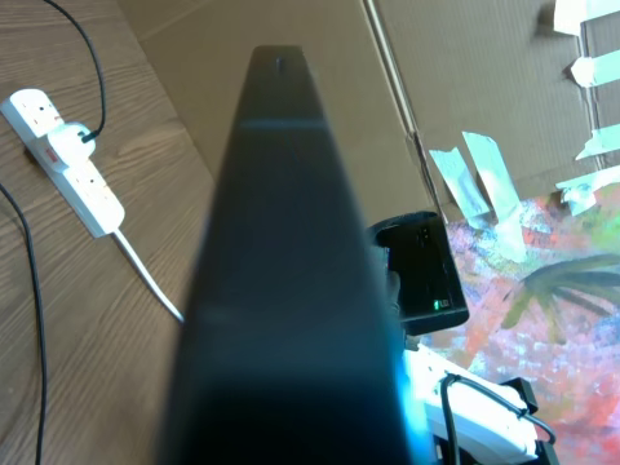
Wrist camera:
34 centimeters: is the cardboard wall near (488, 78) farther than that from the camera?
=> yes
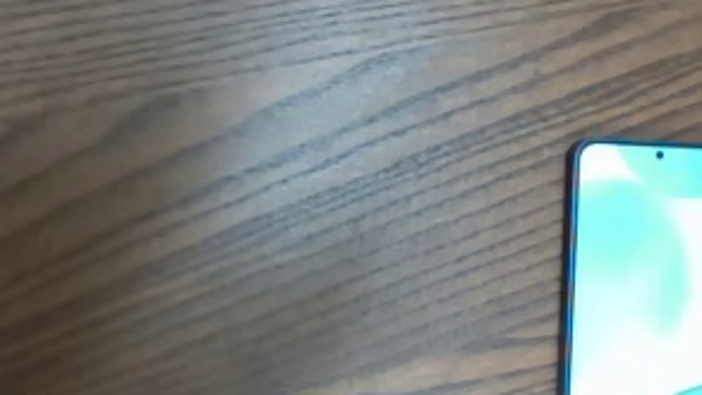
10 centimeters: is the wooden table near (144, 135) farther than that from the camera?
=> yes
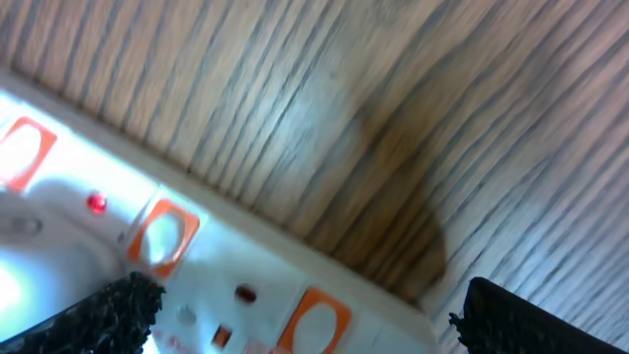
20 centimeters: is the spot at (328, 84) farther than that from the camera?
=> no
